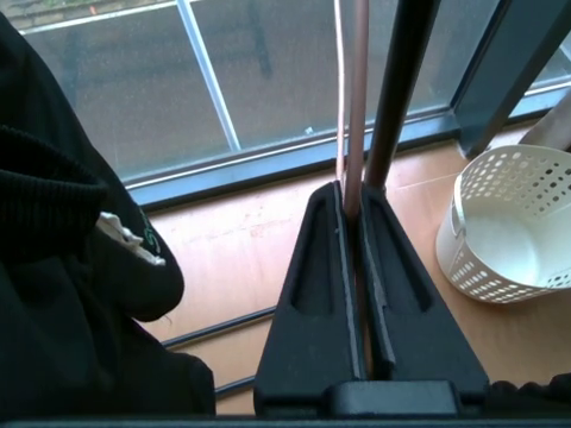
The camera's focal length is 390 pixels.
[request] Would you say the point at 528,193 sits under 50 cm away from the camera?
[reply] no
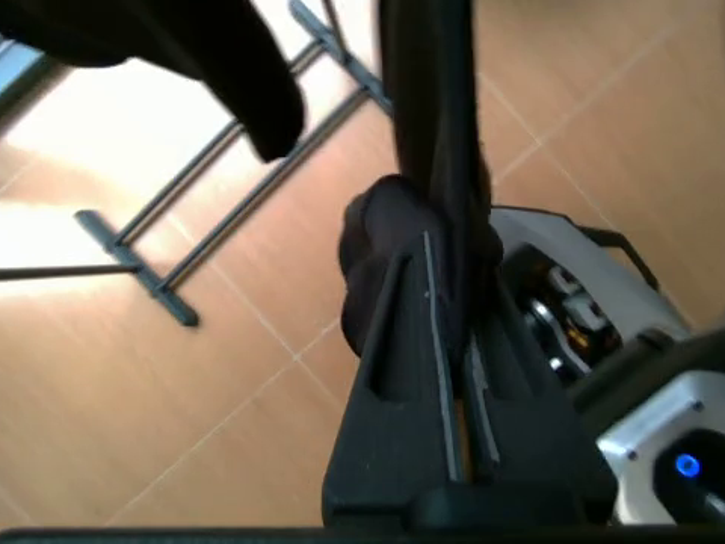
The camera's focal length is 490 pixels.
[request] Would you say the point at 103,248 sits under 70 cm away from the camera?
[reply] no
